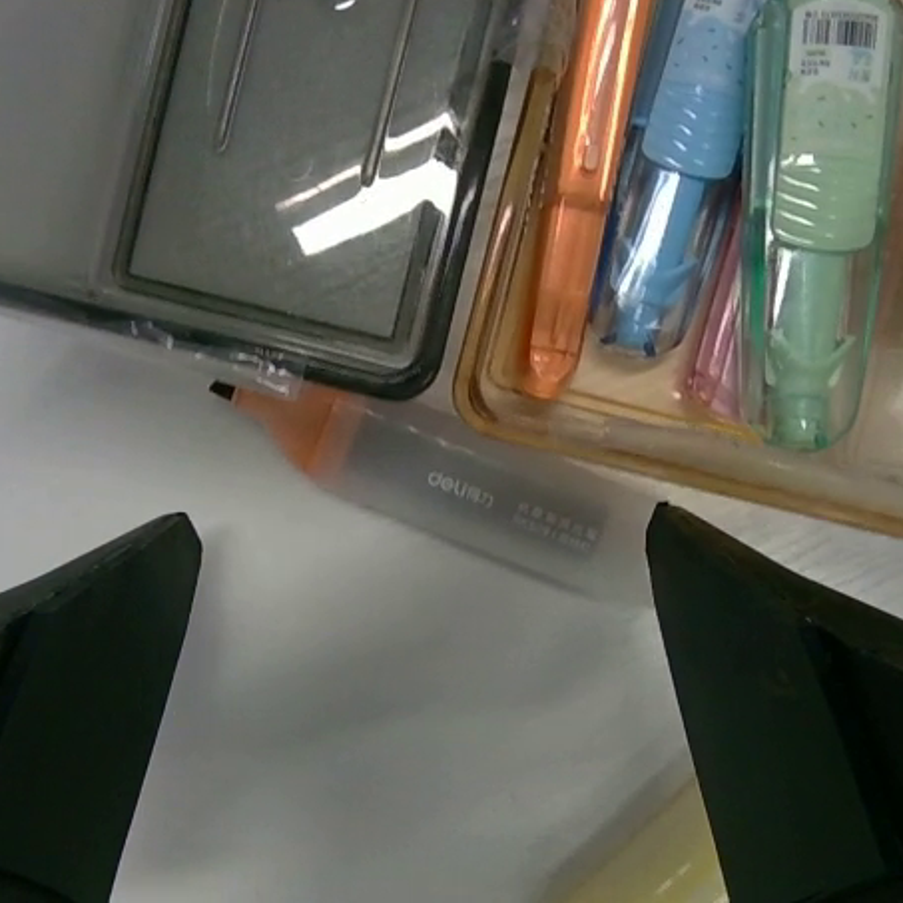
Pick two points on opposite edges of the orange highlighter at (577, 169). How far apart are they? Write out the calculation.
Real size ≈ 1.2 cm
Opposite edges: (552, 164), (617, 177)
Size in pixels = √((617 − 552)² + (177 − 164)²) = 66 px
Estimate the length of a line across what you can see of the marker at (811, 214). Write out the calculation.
Real size ≈ 2.4 cm
Opposite edges: (749, 211), (886, 218)
Size in pixels = √((886 − 749)² + (218 − 211)²) = 137 px
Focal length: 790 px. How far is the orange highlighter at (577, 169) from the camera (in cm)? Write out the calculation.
Depth = focal length × real size / size in pixels = 790 × 1.2 / 66 = 14.4 cm
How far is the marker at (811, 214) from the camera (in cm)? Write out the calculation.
Depth = focal length × real size / size in pixels = 790 × 2.4 / 137 = 13.8 cm
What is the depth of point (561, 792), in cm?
17.7
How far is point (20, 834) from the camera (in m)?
0.090
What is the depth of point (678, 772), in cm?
17.8
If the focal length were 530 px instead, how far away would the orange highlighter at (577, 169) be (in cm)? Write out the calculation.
Depth = focal length × real size / size in pixels = 530 × 1.2 / 66 = 9.6 cm
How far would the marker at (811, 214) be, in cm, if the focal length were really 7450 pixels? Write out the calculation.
Depth = focal length × real size / size in pixels = 7450 × 2.4 / 137 = 130.5 cm
